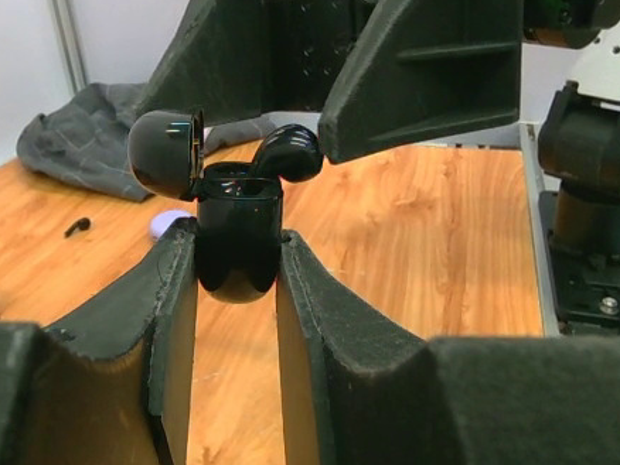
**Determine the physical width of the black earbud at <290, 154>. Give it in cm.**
1.7 cm

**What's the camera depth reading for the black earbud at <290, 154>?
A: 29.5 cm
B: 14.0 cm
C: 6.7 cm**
B

